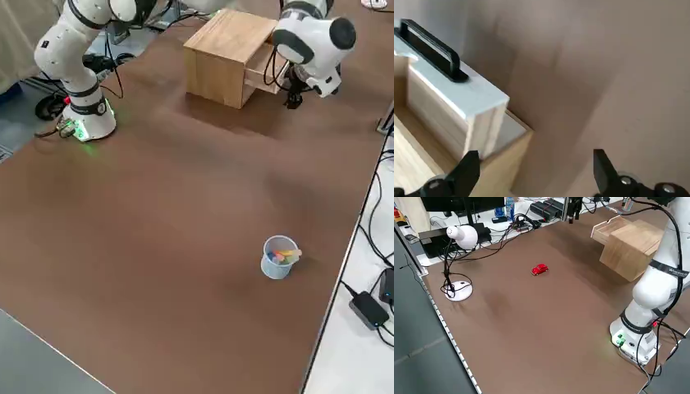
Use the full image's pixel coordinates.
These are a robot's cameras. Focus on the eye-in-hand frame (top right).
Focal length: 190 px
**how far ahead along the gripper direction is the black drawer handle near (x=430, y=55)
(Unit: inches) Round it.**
7

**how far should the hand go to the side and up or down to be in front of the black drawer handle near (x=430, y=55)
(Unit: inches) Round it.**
left: 7, up: 3

